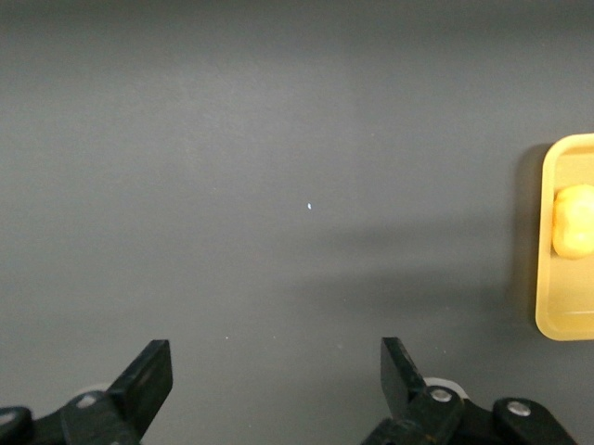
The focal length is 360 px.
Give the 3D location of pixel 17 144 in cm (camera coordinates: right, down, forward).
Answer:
(-37.1, -10.8, 46.7)

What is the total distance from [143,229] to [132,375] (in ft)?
1.305

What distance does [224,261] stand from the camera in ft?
1.605

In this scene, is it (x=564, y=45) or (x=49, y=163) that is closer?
(x=564, y=45)

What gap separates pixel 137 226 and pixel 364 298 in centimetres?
32.2

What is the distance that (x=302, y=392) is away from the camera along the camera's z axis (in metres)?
0.522

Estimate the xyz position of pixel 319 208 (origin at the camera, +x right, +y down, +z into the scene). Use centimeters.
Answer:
(2.6, -2.4, 47.3)

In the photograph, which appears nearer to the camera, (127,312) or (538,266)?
(538,266)

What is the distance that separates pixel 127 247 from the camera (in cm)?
48.9

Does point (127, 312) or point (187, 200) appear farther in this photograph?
point (127, 312)

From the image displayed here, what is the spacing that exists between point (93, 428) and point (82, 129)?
0.473 metres

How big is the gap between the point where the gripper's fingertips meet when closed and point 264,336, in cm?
35.8

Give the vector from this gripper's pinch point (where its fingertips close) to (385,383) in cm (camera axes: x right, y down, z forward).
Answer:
(4.5, 0.0, -2.1)

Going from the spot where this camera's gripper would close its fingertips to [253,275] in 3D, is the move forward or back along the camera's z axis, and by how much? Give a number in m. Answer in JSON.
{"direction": "forward", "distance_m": 0.328}

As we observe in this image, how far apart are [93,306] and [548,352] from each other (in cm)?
64.5

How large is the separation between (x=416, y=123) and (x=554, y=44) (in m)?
0.185

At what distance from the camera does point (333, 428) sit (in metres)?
0.532

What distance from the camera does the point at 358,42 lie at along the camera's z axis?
0.436m

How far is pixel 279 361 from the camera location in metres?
0.514

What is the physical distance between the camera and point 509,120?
0.447 metres

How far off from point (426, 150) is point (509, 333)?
11.07 inches

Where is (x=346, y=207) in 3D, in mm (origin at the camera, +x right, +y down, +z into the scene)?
(61, -25, 472)

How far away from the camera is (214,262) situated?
0.490 meters

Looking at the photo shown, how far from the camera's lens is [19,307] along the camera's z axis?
0.509 metres

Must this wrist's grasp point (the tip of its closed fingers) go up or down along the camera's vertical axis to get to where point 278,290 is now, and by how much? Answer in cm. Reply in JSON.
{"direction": "down", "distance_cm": 2.6}
